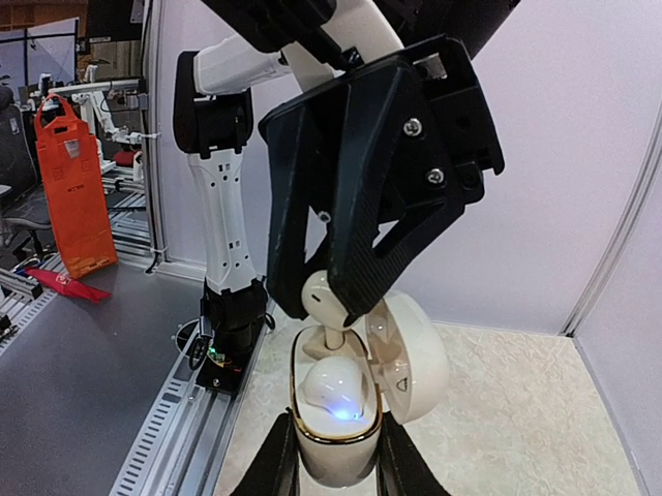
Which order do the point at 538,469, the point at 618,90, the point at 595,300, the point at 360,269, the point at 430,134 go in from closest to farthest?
the point at 360,269
the point at 430,134
the point at 538,469
the point at 618,90
the point at 595,300

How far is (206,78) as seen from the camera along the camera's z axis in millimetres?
342

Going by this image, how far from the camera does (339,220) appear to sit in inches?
3.56

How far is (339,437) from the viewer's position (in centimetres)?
7.2

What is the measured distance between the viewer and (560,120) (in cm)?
53.1

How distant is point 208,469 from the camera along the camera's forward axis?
380mm

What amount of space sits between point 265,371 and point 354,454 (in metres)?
0.513

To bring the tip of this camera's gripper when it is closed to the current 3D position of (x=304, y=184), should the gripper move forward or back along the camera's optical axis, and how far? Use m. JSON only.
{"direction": "forward", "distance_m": 0.020}

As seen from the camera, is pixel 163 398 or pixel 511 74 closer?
pixel 163 398

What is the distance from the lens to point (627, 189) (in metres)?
0.574

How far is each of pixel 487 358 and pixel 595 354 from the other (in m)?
0.307

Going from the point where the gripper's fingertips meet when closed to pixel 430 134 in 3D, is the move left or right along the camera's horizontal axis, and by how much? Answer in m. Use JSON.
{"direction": "right", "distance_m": 0.033}

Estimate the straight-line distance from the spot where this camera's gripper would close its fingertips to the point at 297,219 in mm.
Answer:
63

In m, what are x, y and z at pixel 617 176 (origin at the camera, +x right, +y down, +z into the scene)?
(0.597, -0.148, 0.564)

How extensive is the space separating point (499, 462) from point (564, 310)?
0.476m

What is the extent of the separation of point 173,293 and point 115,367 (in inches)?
8.34

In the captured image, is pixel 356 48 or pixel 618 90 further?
pixel 618 90

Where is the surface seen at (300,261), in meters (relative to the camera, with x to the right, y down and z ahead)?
(-0.009, 0.004, 0.103)

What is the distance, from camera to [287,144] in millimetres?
120

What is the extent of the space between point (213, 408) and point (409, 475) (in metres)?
0.489

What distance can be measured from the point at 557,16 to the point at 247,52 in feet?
1.755

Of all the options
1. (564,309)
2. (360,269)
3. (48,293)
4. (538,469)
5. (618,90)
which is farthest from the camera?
(564,309)

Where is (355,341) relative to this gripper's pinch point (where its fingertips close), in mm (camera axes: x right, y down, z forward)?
(5, -26, 3)

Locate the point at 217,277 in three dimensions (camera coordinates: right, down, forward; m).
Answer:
(-0.158, 0.043, 0.468)

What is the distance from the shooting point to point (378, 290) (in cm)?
9.2

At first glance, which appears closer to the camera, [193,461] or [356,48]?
[356,48]

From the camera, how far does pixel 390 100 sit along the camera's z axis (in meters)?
0.100
